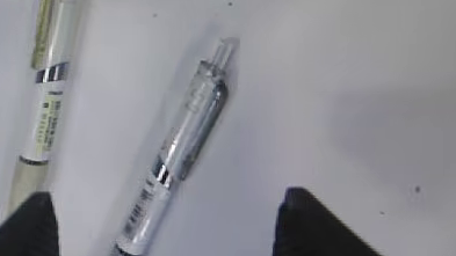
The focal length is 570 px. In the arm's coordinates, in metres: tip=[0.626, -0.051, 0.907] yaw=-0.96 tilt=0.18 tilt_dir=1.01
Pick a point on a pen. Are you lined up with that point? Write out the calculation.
Pen: at (205, 97)
Going straight down, the gripper lands at: (176, 79)
Gap right in the picture ≈ 0.012 m
Gap up in the picture ≈ -0.005 m
Picture right, in the arm's axes = (cos(yaw), sin(yaw)) = (cos(-0.96), sin(-0.96)) = (0.574, -0.819)
Picture up, in the arm's axes = (-sin(yaw), cos(yaw)) = (0.819, 0.574)
Move = gap right · picture right + gap up · picture up = 0.012 · (0.574, -0.819) + (-0.005) · (0.819, 0.574) = (0.003, -0.013) m
New position = tip + move = (0.626, -0.051) + (0.003, -0.013) = (0.629, -0.064) m
Distance to move = √(0.003² + (-0.013)²) = 0.013 m
Lined up (within 0.02 m)? 0.013 < 0.02, so yes
